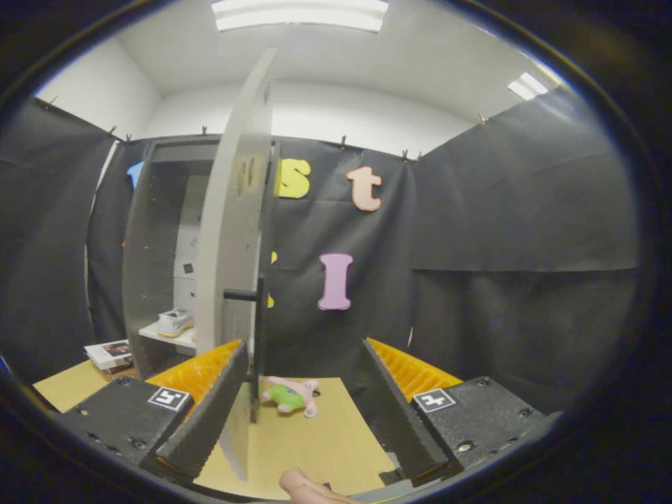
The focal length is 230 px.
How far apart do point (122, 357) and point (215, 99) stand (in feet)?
7.004

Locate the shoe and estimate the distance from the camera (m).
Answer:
(176, 323), 0.482 m

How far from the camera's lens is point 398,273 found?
118.6 cm

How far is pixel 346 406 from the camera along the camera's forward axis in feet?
2.128

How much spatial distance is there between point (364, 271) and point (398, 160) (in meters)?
0.777

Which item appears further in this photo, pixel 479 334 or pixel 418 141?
pixel 418 141

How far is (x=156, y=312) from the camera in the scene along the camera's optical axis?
543 mm

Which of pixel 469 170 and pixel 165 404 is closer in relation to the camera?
pixel 165 404

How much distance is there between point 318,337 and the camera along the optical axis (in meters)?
1.091

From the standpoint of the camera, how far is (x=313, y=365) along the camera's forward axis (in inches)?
42.33

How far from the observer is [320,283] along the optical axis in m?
1.110

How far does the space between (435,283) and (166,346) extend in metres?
1.208

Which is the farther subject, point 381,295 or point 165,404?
point 381,295

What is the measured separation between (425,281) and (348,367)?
2.200ft

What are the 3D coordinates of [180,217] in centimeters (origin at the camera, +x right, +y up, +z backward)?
(-56.5, 15.6, -69.6)

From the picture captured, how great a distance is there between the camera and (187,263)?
0.692 metres

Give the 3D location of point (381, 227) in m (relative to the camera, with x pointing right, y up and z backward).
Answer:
(0.242, 0.145, -1.182)

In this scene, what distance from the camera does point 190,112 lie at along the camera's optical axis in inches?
49.57
